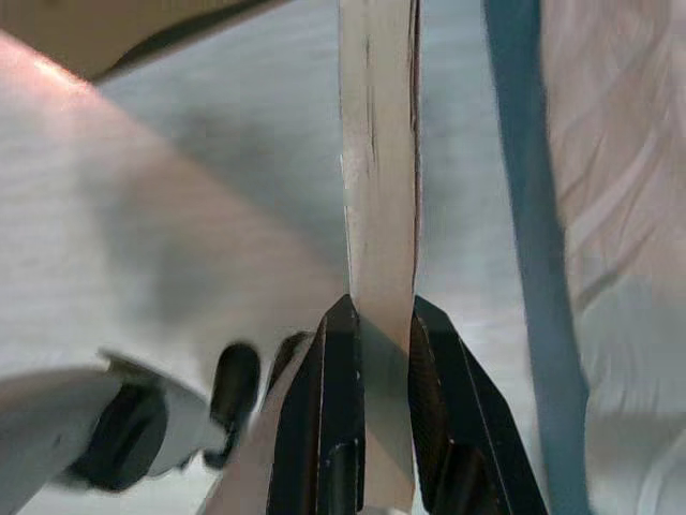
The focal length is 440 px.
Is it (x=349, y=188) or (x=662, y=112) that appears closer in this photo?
(x=349, y=188)

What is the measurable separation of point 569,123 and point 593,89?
0.159ft

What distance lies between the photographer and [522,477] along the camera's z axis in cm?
6.3

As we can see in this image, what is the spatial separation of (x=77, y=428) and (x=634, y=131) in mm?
440

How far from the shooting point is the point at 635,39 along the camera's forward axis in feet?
1.021

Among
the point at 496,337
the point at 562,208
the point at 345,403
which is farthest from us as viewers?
the point at 496,337

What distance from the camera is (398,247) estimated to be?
0.296 ft

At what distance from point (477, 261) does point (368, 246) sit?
0.573 metres

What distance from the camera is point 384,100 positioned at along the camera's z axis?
0.086 metres

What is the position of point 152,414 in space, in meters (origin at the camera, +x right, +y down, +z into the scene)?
(-0.147, 0.127, 0.338)

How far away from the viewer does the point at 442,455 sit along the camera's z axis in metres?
0.070

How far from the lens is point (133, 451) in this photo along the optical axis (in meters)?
0.314

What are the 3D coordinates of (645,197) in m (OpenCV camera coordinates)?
(0.219, -0.038, 0.314)

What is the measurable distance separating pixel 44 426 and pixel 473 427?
0.287 metres

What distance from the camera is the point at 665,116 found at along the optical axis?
28.6cm

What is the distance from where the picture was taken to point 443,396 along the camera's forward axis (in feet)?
0.241

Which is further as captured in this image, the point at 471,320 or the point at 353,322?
the point at 471,320

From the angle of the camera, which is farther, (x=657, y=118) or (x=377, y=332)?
(x=657, y=118)

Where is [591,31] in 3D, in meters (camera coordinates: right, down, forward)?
(0.211, -0.186, 0.370)

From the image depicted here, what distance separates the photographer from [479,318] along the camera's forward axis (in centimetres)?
62.1

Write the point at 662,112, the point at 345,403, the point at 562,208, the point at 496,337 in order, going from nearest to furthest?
the point at 345,403 < the point at 662,112 < the point at 562,208 < the point at 496,337

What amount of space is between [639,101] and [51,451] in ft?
1.489
